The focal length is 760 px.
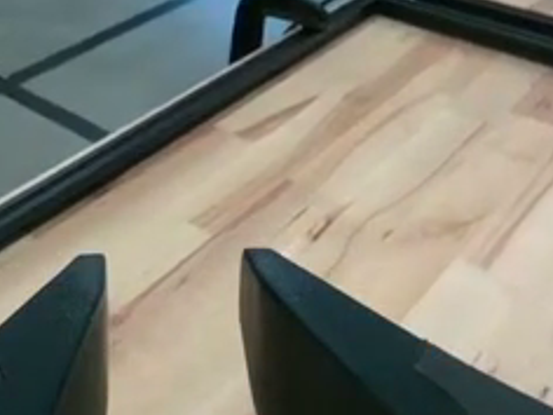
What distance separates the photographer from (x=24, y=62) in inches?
94.68

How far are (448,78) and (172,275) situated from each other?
0.378 metres

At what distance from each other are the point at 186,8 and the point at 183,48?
13.24 inches

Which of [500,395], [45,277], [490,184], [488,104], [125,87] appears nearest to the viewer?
[500,395]

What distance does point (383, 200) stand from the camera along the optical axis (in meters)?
0.591

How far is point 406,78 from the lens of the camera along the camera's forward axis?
2.452 feet

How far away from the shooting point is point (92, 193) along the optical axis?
55.5cm

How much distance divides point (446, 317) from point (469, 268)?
0.053 m

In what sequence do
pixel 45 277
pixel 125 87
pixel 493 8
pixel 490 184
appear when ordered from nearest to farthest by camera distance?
pixel 45 277, pixel 490 184, pixel 493 8, pixel 125 87

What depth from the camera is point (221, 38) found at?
104.88 inches

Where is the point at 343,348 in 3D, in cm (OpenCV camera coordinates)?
(0.6, 1.4, 7.9)

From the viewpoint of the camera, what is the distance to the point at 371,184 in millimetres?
606

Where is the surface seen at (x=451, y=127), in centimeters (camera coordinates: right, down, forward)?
(14.2, -6.8, 68.5)

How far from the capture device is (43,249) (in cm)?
49.9

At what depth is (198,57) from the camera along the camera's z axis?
2553mm

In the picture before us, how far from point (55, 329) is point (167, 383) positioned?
366 millimetres

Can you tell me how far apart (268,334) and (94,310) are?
22mm

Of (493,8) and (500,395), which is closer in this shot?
(500,395)

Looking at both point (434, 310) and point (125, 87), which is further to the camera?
point (125, 87)

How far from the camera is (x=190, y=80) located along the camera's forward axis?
7.933 feet

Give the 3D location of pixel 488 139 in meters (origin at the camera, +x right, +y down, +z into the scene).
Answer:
(0.169, -0.057, 0.677)

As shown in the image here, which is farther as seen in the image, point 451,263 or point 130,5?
point 130,5

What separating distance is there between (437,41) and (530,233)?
0.303 m
